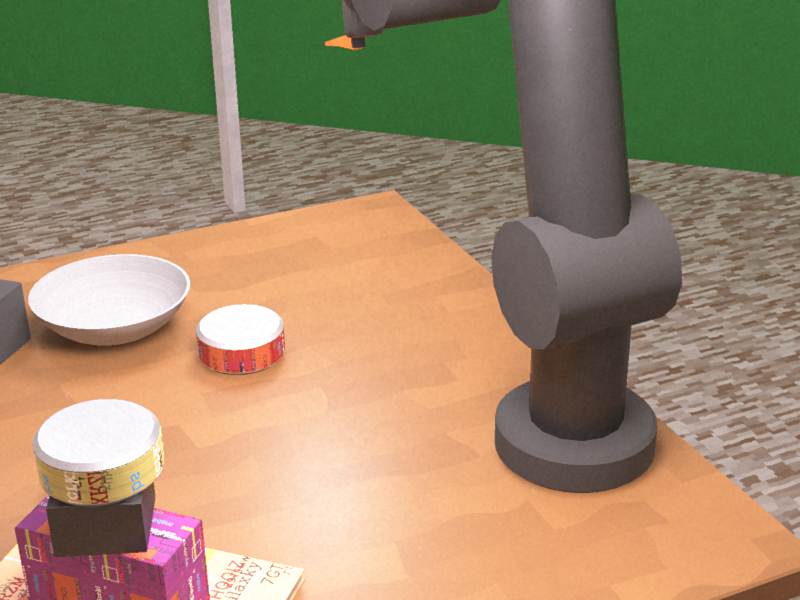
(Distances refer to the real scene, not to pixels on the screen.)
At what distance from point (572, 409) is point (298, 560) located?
10.06 inches

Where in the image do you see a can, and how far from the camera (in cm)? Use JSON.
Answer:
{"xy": [240, 339], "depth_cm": 125.2}

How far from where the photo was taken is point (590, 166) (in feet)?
3.289

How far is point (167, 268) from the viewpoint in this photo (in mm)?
1379

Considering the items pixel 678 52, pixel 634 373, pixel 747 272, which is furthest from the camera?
pixel 678 52

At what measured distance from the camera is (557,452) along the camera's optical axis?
3.550 ft

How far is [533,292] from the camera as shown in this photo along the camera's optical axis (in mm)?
1032

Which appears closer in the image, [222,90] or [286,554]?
[286,554]

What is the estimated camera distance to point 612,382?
1.078m

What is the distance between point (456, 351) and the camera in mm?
1296

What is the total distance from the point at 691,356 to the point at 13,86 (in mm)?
2834

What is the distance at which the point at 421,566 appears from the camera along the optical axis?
1.011m

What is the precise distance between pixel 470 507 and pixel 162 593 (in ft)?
0.935

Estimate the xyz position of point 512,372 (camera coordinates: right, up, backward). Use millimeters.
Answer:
(108, -69, -1260)

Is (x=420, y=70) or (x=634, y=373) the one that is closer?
(x=634, y=373)

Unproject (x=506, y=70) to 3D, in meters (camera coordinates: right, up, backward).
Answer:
(0.339, 0.730, -4.179)

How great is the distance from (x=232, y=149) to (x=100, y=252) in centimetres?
229.5

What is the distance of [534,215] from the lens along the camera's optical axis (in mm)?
1038
